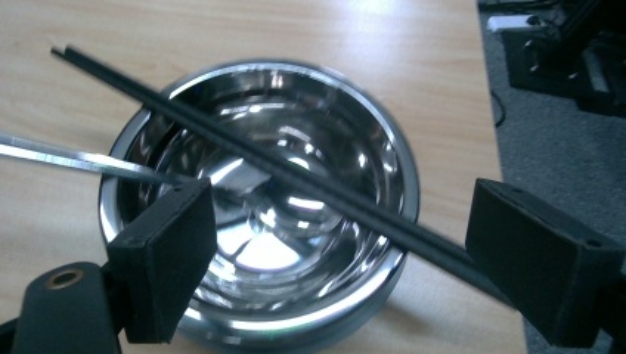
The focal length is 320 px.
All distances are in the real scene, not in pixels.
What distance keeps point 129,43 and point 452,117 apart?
24.7cm

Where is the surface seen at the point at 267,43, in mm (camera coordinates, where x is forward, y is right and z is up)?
(252, -35, 105)

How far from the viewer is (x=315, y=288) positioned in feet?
0.470

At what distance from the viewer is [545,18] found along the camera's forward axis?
4.394ft

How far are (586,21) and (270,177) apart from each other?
1.326 meters

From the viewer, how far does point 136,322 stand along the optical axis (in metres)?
0.063

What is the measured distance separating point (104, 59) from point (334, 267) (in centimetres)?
22.2

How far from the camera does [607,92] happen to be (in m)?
1.162

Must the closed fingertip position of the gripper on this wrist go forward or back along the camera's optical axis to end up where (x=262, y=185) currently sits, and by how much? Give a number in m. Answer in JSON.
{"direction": "forward", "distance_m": 0.058}

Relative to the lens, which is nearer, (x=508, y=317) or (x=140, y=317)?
(x=140, y=317)

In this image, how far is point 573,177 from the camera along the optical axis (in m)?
0.983

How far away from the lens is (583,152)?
1032mm

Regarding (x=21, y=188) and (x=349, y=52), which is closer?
(x=21, y=188)

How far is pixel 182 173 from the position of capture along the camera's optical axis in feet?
0.549

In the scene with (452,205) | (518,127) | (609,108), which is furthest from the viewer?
(609,108)

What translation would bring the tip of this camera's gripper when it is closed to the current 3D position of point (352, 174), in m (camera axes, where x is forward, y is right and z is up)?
(0.063, 0.013, 0.008)

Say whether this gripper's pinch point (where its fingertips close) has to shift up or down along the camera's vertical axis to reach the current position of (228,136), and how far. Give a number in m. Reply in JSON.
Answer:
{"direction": "up", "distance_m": 0.025}

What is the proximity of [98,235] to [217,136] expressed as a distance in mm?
89

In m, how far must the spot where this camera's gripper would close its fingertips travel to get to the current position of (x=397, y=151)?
0.053

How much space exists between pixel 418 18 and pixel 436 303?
0.237m

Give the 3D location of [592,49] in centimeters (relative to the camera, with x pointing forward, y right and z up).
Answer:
(127.7, 112.2, 50.9)

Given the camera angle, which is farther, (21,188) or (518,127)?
(518,127)

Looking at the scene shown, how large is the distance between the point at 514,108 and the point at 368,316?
47.13 inches

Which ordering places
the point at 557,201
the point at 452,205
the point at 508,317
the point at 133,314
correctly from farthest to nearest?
the point at 557,201
the point at 452,205
the point at 508,317
the point at 133,314

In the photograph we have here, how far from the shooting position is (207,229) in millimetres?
86

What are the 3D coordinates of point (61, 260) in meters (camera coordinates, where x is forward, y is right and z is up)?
(0.164, -0.130, -0.043)

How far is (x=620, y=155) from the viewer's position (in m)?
1.035
